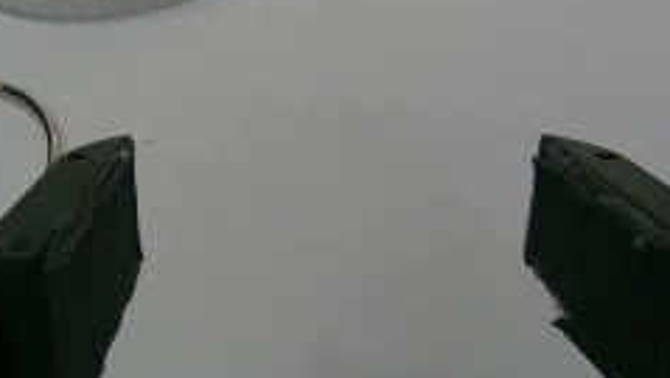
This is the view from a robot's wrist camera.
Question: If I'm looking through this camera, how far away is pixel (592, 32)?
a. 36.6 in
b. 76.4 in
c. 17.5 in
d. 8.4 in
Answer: d

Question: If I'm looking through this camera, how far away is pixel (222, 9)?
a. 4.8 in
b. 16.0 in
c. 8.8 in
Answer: c

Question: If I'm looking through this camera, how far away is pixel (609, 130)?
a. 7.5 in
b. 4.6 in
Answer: a

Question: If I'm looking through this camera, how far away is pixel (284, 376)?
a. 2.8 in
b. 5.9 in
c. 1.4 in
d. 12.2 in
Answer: b

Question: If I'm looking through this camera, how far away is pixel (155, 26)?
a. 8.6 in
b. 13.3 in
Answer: a

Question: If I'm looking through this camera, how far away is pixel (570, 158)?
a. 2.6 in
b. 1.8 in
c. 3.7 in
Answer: c

